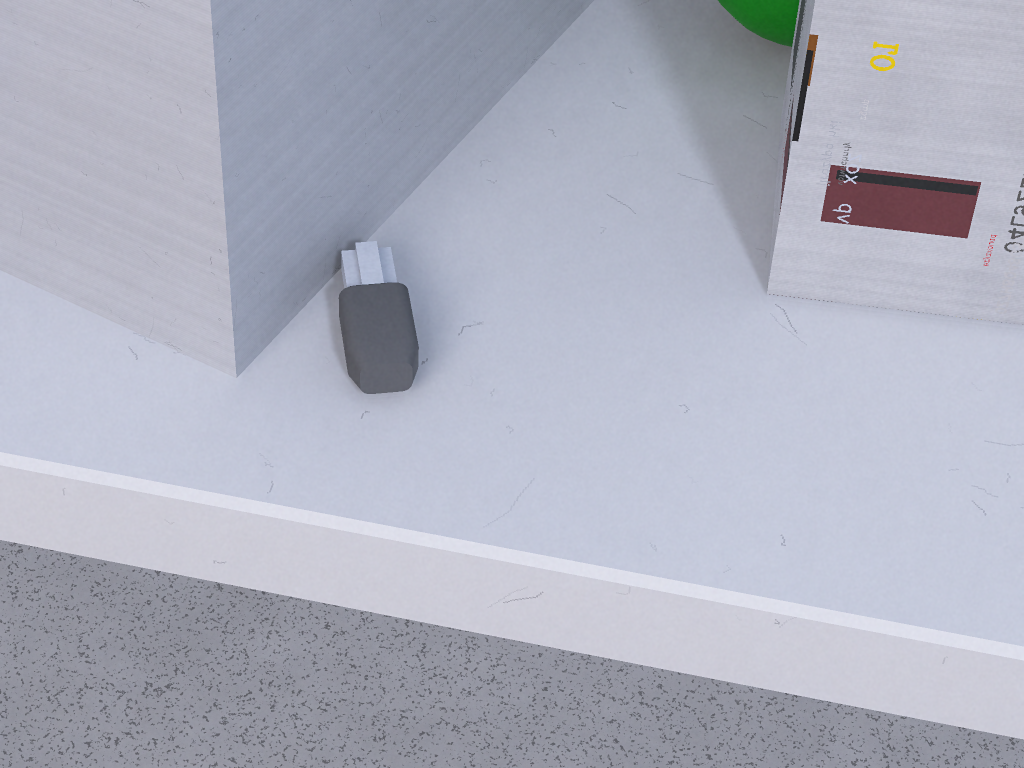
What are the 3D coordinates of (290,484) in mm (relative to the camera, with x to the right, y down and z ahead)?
(-48, 22, 486)

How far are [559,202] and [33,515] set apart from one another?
0.490 feet

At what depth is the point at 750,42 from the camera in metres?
0.602

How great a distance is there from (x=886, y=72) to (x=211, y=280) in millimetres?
152

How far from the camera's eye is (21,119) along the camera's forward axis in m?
0.488

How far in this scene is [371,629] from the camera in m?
1.360

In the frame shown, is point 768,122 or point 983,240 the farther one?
point 768,122

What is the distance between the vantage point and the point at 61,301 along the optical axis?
0.523 m

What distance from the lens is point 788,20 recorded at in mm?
571

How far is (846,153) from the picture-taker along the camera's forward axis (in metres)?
0.500

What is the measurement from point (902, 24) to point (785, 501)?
0.343ft

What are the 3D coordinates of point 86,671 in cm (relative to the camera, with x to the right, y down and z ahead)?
(-25.1, 17.0, 133.0)

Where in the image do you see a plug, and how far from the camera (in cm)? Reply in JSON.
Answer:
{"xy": [376, 321], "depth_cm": 50.4}

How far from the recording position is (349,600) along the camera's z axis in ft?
1.629

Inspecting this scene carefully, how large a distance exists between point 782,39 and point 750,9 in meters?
0.013

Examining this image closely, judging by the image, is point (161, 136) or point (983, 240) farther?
point (983, 240)

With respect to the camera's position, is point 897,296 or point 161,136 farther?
point 897,296

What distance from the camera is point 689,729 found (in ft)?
4.323
